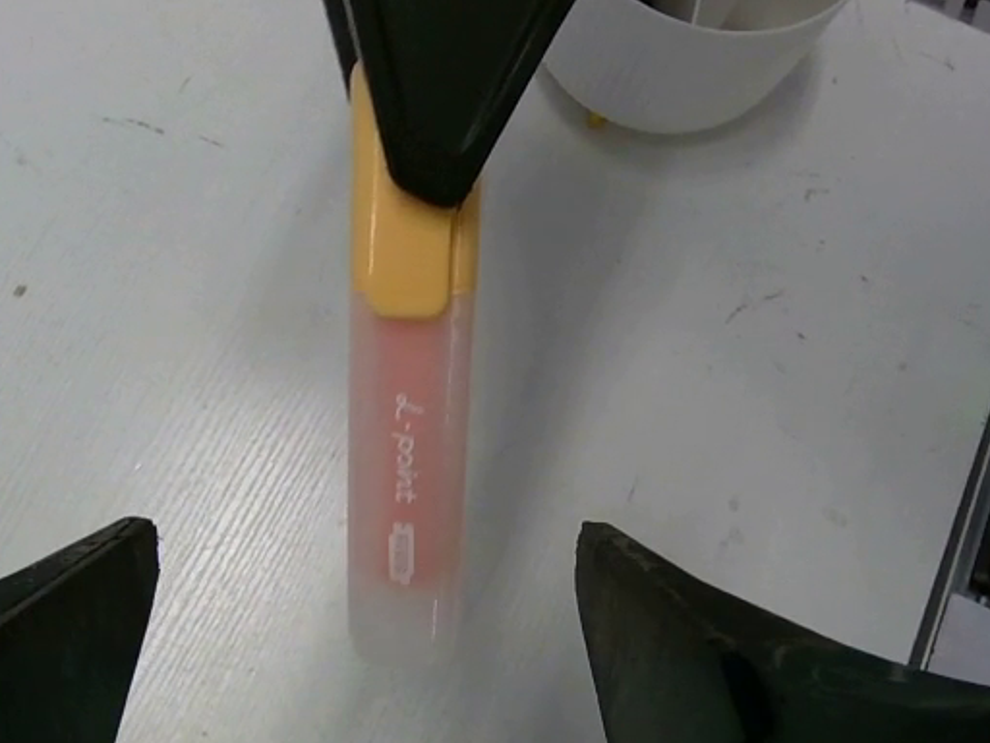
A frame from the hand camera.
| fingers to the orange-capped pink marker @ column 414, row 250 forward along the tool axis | 2.6 centimetres |
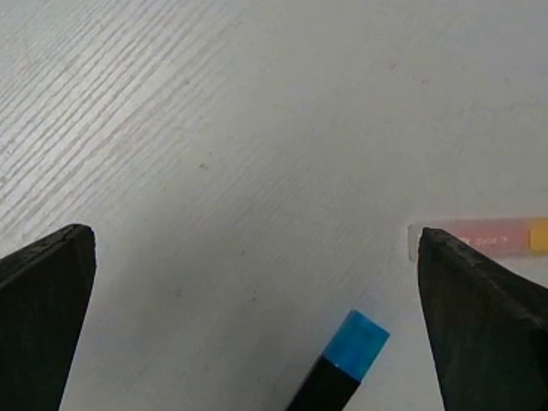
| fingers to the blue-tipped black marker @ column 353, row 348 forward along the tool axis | 5.1 centimetres |
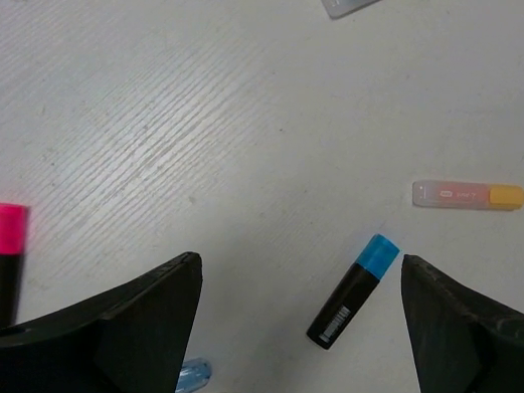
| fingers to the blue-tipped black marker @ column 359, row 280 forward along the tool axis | 8.7 centimetres |
